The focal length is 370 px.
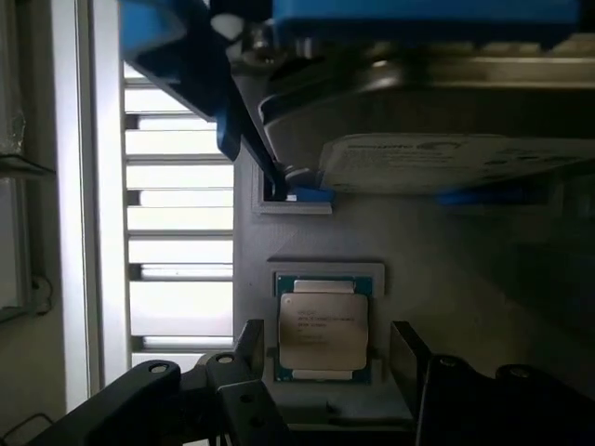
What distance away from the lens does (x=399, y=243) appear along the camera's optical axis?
0.606 feet

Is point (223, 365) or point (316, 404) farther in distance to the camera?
point (316, 404)

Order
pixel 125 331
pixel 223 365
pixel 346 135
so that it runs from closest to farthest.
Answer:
1. pixel 346 135
2. pixel 223 365
3. pixel 125 331

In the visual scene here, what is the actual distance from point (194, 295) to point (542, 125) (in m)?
0.18

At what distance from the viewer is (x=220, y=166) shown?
0.19 metres

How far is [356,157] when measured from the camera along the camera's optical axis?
0.09 meters

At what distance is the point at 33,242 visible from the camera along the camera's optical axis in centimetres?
102.6

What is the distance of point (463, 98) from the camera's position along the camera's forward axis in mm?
45

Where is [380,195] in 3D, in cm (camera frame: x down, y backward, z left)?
(-1.6, -18.4, -4.2)

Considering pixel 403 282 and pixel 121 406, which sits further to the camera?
pixel 403 282

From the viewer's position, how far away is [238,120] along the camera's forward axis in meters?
0.06

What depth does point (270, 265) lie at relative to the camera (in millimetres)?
178

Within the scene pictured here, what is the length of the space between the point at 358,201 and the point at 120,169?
0.13m

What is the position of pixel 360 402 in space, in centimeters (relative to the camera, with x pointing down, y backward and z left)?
(9.1, -18.9, -3.3)

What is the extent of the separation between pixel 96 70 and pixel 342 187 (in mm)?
147

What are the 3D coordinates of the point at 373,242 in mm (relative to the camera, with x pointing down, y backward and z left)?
(7, -185, -39)

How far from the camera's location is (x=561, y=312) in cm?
15.3

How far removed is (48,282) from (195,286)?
1.07m

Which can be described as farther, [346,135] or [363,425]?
[363,425]

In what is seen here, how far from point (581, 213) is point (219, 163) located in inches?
7.27

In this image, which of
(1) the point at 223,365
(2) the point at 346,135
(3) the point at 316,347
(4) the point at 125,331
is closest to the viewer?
(2) the point at 346,135

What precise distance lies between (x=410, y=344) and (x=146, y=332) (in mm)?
143

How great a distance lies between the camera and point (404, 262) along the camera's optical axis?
0.18m
